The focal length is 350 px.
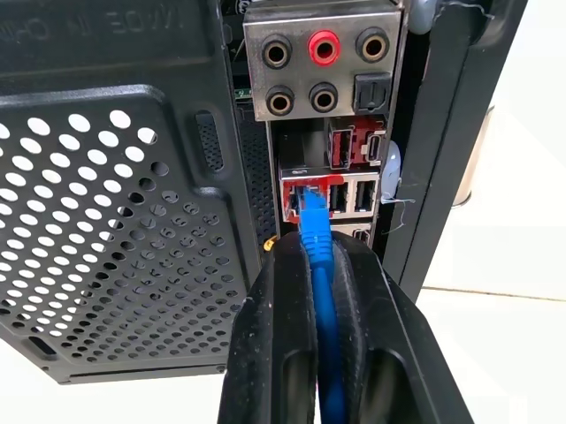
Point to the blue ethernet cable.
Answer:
(316, 266)

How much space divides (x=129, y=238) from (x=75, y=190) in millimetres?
24

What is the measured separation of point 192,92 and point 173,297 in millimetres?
91

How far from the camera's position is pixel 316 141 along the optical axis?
0.374 feet

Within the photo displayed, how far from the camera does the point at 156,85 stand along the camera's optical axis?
88 mm

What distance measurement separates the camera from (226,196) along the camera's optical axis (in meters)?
0.114

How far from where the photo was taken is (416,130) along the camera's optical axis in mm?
105

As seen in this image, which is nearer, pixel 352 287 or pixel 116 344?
pixel 352 287

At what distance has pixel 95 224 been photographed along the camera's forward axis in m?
0.118

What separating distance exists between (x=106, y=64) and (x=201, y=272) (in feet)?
0.266

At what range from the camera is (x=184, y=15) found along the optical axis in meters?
0.077

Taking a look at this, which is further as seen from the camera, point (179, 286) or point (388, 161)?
point (179, 286)

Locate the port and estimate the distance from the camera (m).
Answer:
(298, 201), 0.115 m

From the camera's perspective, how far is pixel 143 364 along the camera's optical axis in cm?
18.5

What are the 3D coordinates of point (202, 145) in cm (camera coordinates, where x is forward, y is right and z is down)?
(10.3, -2.3, -2.0)

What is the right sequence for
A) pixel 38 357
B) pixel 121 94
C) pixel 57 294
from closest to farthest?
1. pixel 121 94
2. pixel 57 294
3. pixel 38 357

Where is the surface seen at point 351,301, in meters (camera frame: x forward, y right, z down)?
(0.066, 0.014, 0.017)

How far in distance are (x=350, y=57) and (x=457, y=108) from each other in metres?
0.037

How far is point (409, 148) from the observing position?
10.9cm
